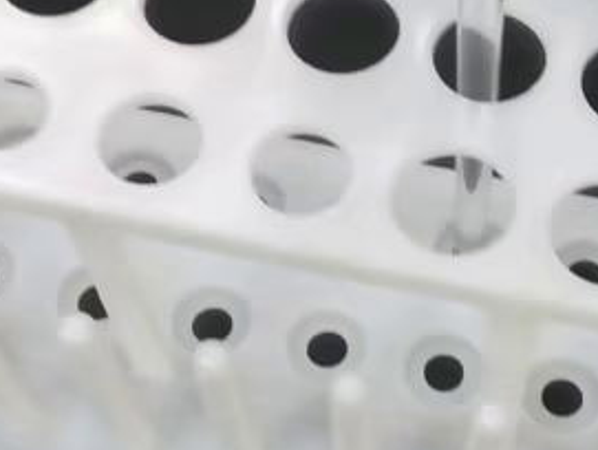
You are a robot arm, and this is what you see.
please estimate depth for pixel (x=506, y=98)
Report lengths in inches. Round it.
About 10 inches from the camera.
What distance separates pixel (x=460, y=144) from the camera, in inches? Round it.
Depth: 10 inches.
How far is pixel (x=513, y=65) from pixel (x=223, y=292), in inches? Round it.
I'd say 4 inches.
Along the camera's viewing axis, how much farther is pixel (x=265, y=294) than pixel (x=58, y=201), in inches? Round it.
My estimate is 3 inches.
What's the range from the camera to pixel (x=513, y=65), in inches? Round it.
Maybe 10 inches.
